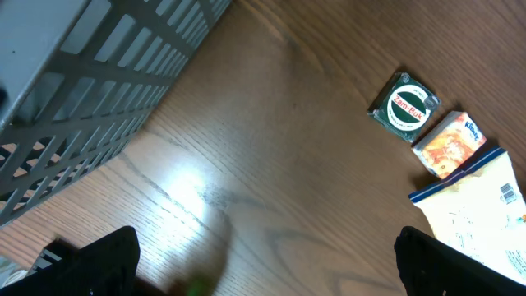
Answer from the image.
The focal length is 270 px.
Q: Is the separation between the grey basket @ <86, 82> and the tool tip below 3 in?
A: no
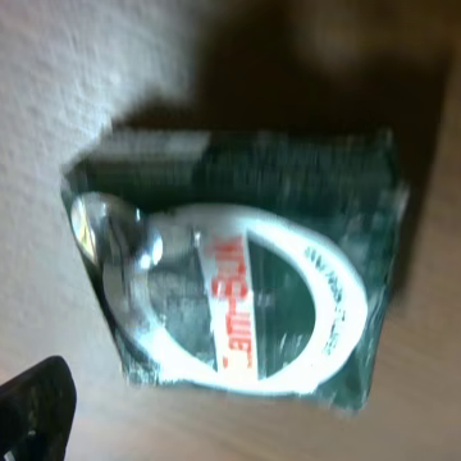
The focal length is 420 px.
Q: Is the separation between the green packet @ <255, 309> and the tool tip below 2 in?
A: yes
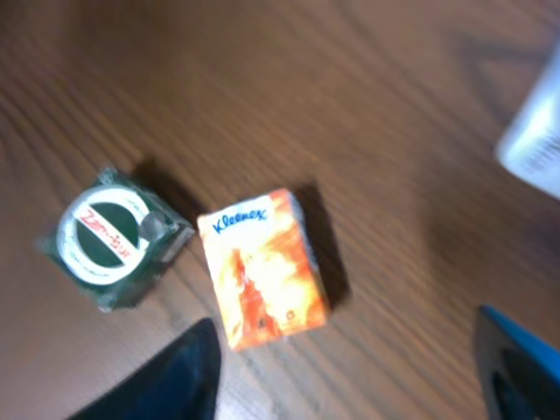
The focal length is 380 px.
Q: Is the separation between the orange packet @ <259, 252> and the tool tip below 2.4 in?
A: no
